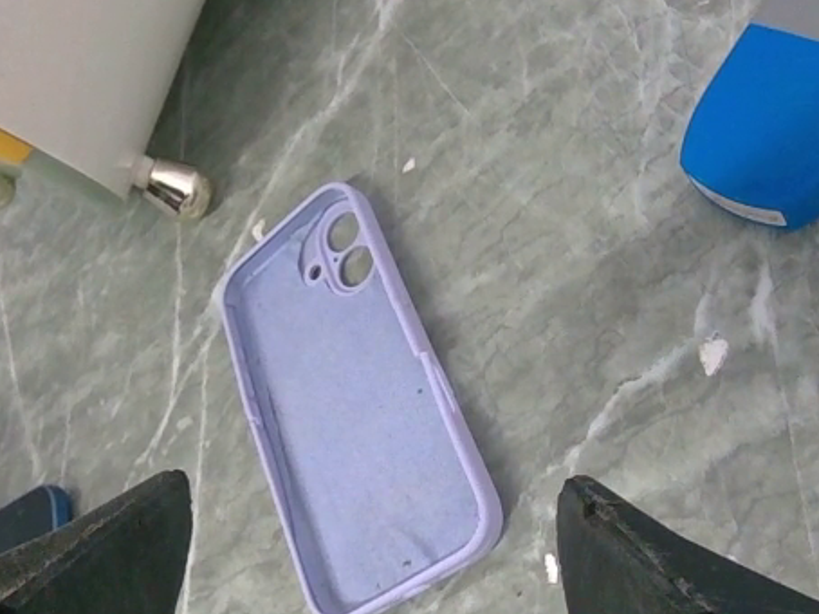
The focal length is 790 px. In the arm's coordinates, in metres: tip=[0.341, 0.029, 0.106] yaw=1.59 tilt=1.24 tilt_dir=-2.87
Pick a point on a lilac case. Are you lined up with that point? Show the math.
Lilac case: at (386, 502)
Spot straight below the gripper: (581, 534)
Gap right in the image ≈ -0.067 m
Gap up in the image ≈ 0.014 m
Image right, in the arm's axes = (cos(yaw), sin(yaw)) = (cos(1.59), sin(1.59)) = (-0.019, 1.000)
Image up, in the arm's axes = (-sin(yaw), cos(yaw)) = (-1.000, -0.019)
Move = gap right * image right + gap up * image up = -0.067 * (-0.019, 1.000) + 0.014 * (-1.000, -0.019) = (-0.013, -0.067) m
New position = tip + move = (0.341, 0.029) + (-0.013, -0.067) = (0.328, -0.038) m
Length of the move = sqrt((-0.013)^2 + (-0.067)^2) = 0.068 m
Lined up (within 0.02 m)? 0.068 >= 0.02, so no
